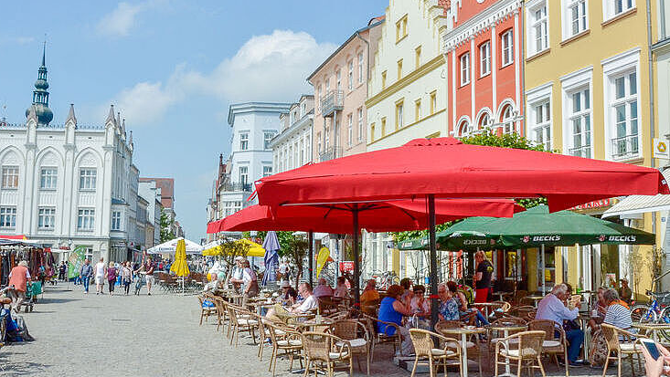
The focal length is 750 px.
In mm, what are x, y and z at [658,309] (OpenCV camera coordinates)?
(6471, 2433, 15170)

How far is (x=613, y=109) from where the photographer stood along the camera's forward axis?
20.4 metres

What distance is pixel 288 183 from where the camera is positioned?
29.8 ft

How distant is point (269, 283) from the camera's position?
3089cm

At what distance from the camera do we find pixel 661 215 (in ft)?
59.2

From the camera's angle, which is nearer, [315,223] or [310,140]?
[315,223]

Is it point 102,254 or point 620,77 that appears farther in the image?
point 102,254

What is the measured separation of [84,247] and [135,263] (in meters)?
8.32

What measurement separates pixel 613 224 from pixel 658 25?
7.15 m

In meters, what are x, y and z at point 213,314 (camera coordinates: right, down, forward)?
(-3.42, 3.55, 20.90)

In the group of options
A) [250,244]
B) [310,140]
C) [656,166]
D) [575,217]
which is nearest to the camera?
[575,217]

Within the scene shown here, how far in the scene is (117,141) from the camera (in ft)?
210

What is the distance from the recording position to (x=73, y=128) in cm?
6214

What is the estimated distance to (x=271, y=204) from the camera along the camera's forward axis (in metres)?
9.14

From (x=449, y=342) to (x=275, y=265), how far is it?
23.5 m

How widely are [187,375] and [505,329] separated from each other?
437 cm

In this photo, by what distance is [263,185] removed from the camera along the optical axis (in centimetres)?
915

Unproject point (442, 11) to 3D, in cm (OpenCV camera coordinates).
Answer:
(436, -719, 3033)

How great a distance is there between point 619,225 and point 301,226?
6505 mm

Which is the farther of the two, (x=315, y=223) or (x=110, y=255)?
(x=110, y=255)

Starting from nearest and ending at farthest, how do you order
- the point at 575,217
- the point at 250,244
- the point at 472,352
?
1. the point at 472,352
2. the point at 575,217
3. the point at 250,244

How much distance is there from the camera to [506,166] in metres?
8.77

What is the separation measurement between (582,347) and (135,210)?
7193 cm
